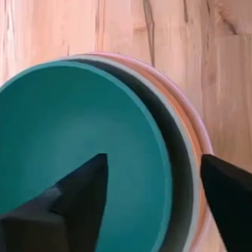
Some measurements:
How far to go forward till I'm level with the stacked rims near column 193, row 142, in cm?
Roughly 3.2 centimetres.
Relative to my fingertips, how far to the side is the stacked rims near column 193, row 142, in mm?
Right 24 millimetres.
